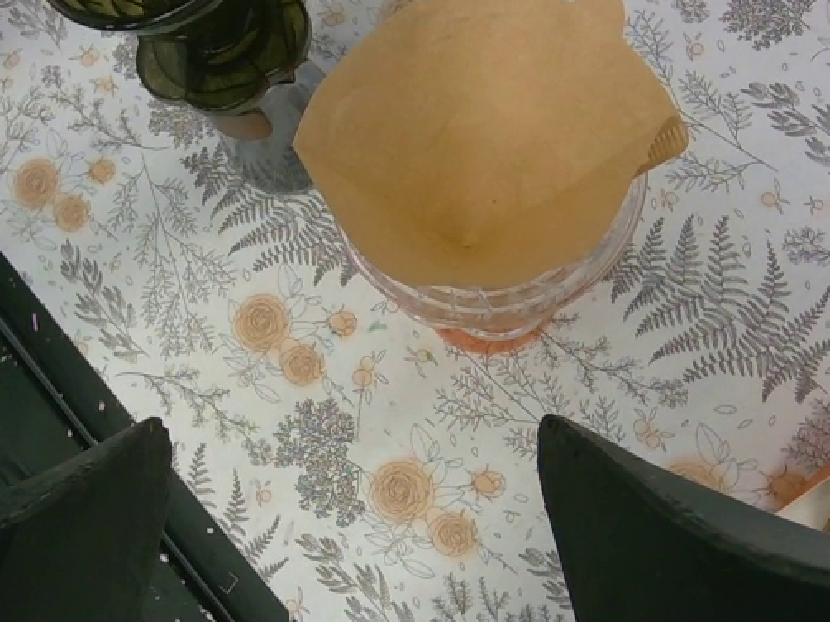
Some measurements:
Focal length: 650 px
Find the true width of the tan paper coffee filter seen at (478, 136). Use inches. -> About 4.0 in
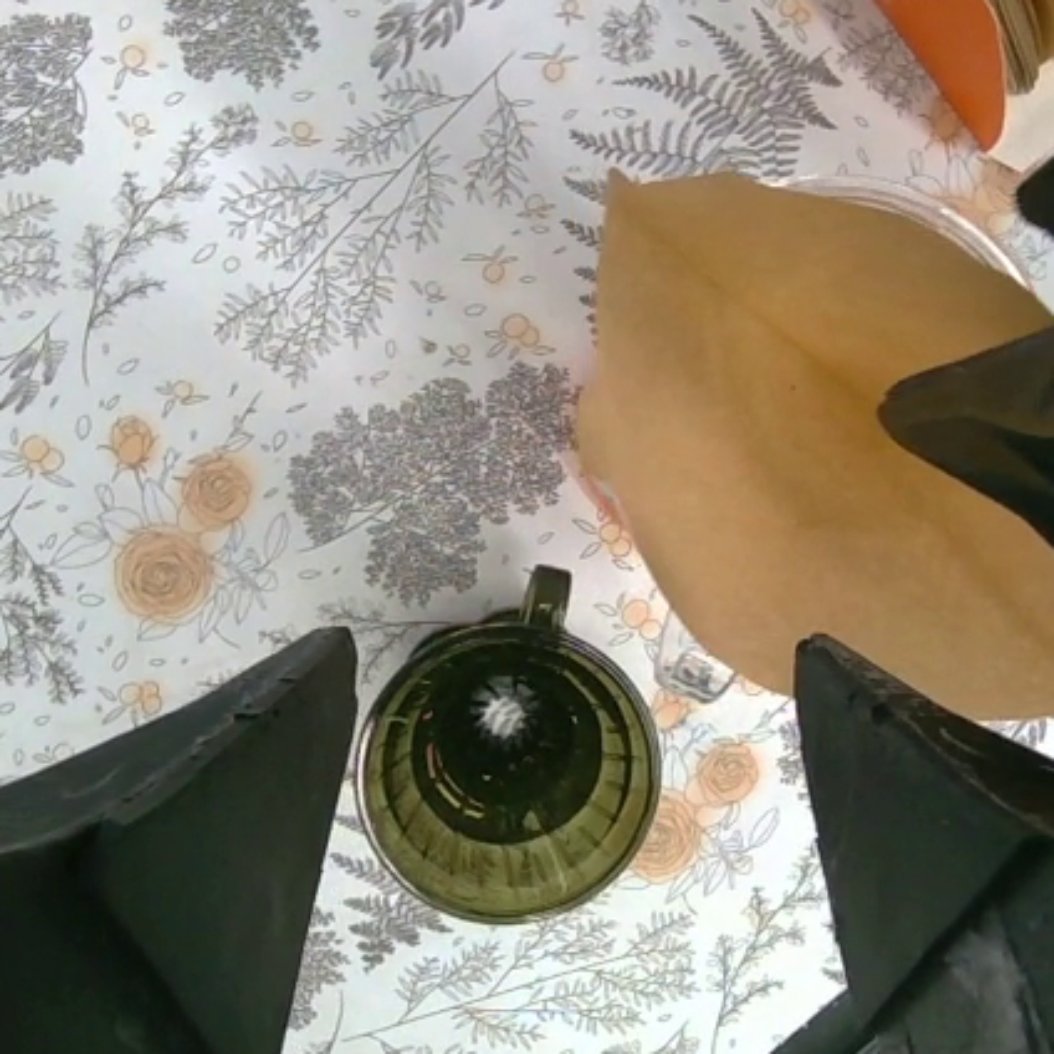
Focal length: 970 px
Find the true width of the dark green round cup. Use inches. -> About 4.1 in
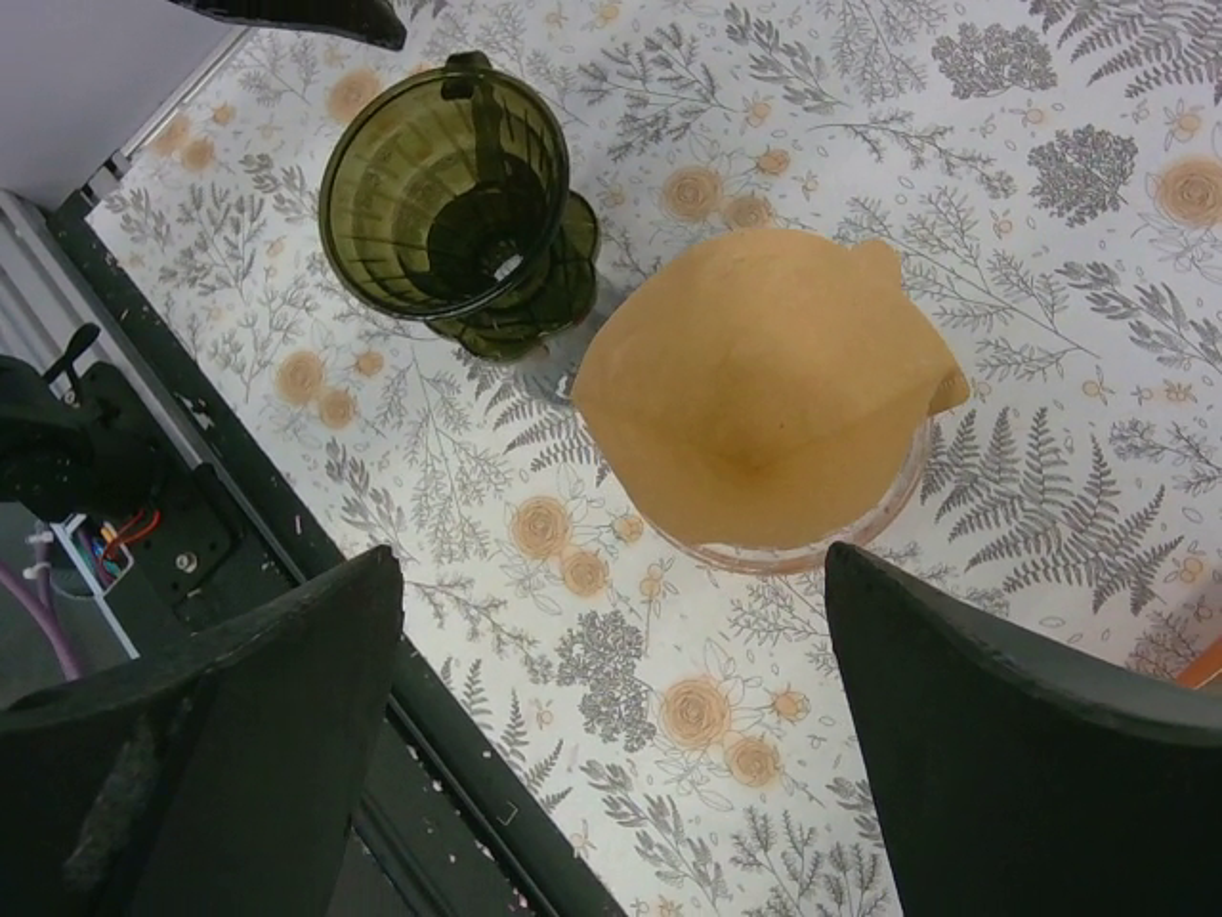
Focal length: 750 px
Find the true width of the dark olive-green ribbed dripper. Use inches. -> About 3.9 in
